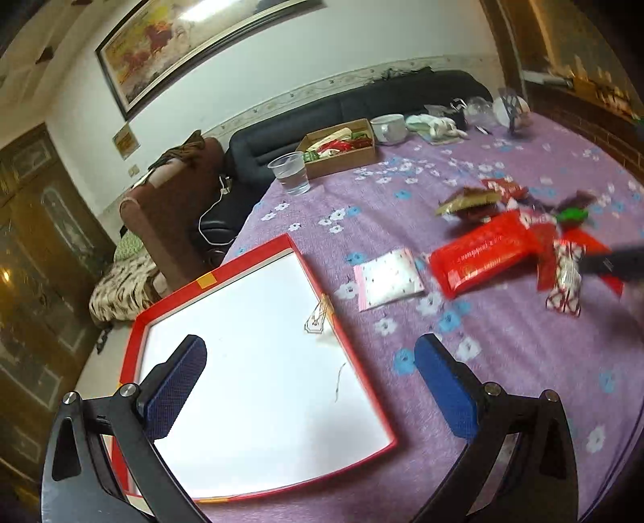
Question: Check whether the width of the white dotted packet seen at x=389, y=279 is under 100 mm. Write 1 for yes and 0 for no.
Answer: 1

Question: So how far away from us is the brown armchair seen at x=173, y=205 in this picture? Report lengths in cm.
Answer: approx. 117.8 cm

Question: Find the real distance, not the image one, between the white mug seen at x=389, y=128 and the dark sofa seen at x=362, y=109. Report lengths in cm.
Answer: approx. 99.4 cm

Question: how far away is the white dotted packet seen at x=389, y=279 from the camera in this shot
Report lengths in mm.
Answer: approx. 220 mm

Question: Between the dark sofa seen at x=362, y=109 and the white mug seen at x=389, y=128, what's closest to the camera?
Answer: the white mug

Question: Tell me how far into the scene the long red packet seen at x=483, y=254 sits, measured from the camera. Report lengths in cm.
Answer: approx. 18.4 cm

